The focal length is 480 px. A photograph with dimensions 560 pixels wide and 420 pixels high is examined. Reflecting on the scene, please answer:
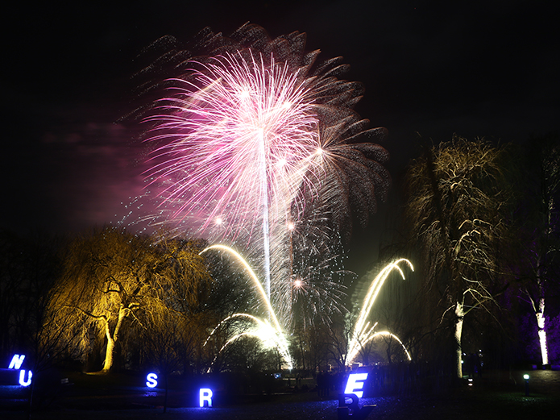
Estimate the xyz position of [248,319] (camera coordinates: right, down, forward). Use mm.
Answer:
(-2418, 8440, 37174)

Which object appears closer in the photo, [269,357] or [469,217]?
[469,217]

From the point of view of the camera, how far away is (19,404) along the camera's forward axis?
15.4 metres

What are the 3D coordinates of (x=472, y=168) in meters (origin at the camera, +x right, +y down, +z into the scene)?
(7.92, -1.72, 19.78)

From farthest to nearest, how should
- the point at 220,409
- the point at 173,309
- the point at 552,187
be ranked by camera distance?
the point at 173,309
the point at 552,187
the point at 220,409

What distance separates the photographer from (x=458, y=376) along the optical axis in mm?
18931

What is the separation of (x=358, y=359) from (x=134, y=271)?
19490mm

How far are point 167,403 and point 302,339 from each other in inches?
1147

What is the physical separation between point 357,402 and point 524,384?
8814mm

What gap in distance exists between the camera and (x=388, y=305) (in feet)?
70.2

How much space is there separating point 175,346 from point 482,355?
38.3 m

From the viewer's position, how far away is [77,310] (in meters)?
27.9

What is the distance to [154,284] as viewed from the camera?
99.5 feet

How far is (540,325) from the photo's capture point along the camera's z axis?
83.1 ft

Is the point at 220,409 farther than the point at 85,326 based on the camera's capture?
No

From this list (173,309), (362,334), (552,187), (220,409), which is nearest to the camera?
(220,409)

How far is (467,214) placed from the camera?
64.4 ft

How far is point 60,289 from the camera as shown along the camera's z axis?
1104 inches

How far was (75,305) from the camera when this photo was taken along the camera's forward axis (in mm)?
27839

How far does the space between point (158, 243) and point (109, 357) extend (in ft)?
25.1

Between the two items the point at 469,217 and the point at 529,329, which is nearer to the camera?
the point at 469,217

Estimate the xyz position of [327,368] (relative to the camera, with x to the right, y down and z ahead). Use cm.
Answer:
(318, 1062, 3226)

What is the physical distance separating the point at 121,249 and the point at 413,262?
18416mm
